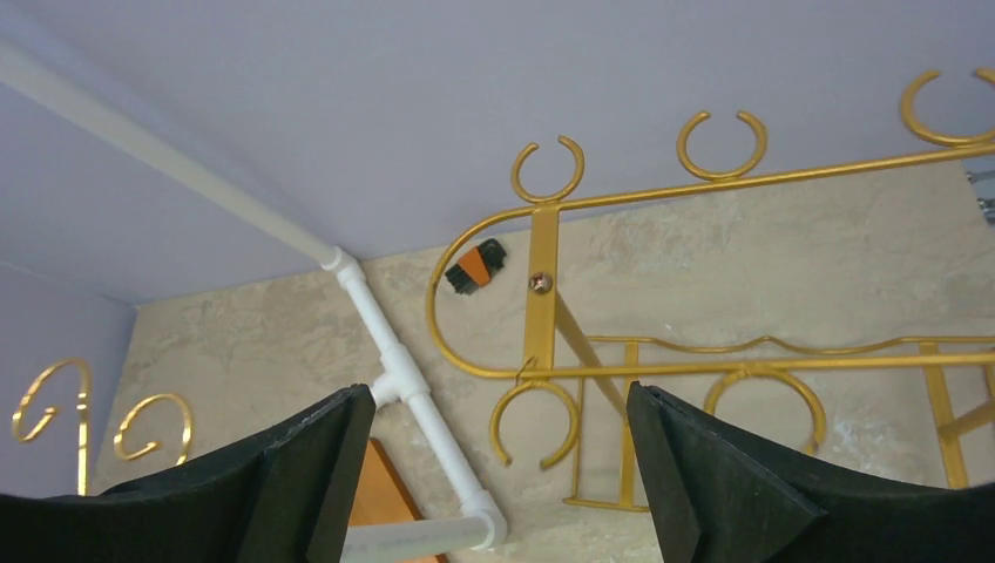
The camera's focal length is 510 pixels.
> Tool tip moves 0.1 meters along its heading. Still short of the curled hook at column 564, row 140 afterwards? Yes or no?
yes
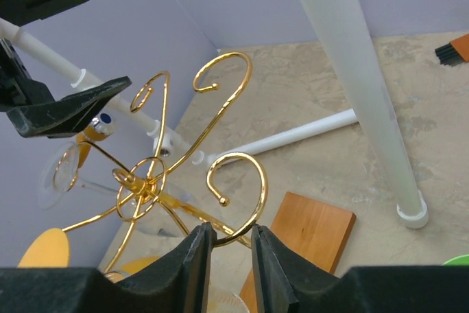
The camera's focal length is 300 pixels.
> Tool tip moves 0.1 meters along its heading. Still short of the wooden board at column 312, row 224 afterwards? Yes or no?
yes
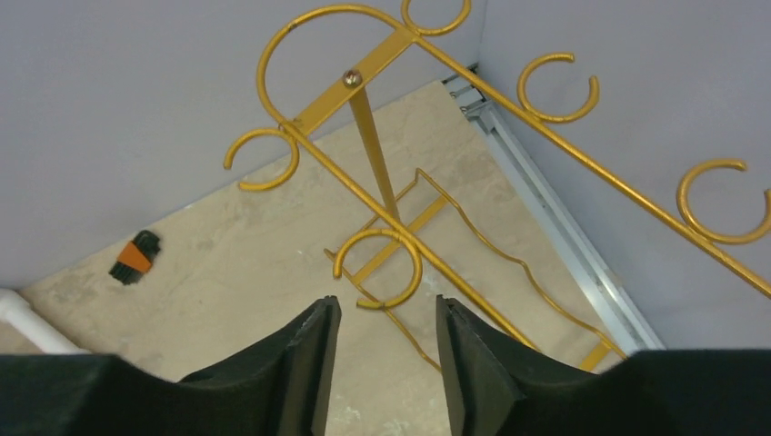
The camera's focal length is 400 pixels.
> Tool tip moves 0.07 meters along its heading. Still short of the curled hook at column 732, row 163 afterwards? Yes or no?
yes
